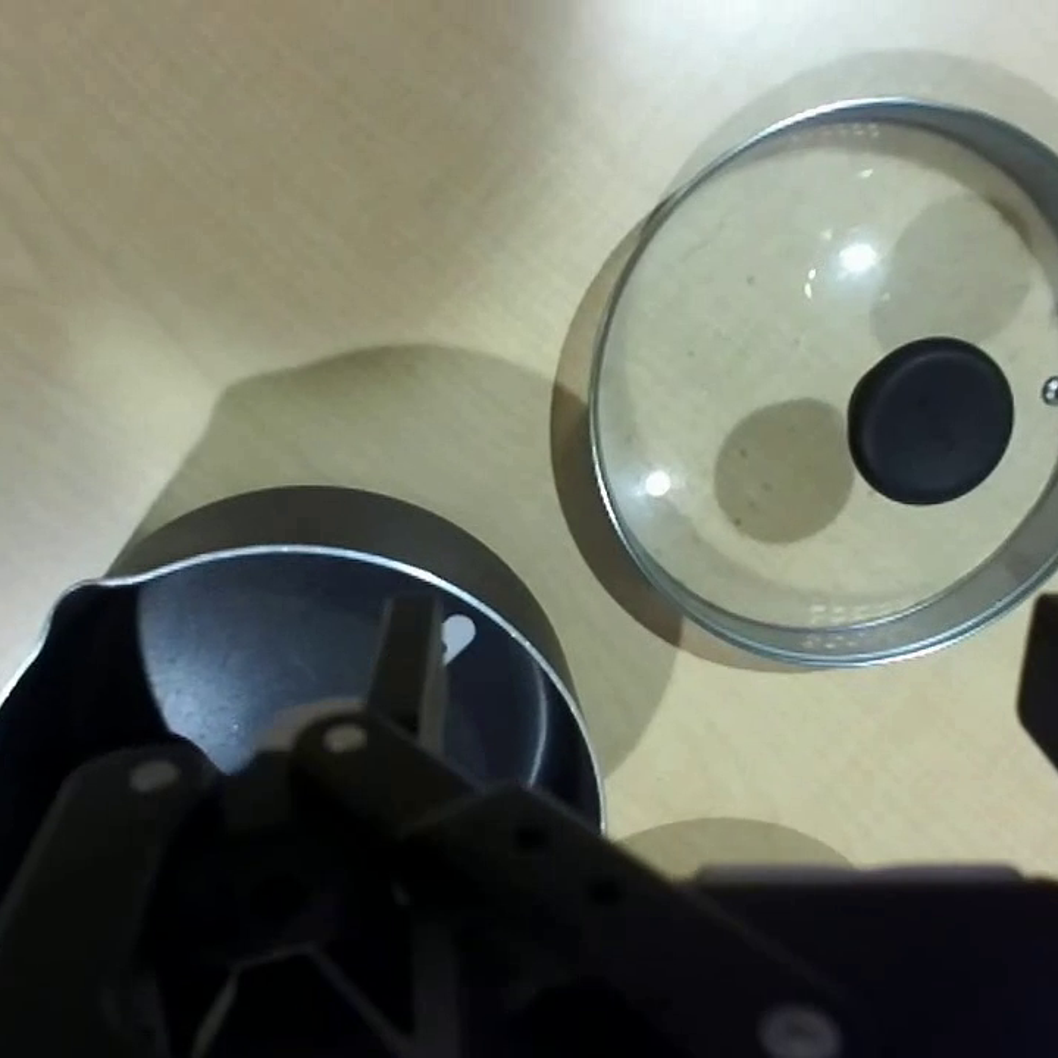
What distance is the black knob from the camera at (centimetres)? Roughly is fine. 35 centimetres
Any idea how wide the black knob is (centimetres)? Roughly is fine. 5 centimetres
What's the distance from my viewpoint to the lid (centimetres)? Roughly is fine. 42 centimetres
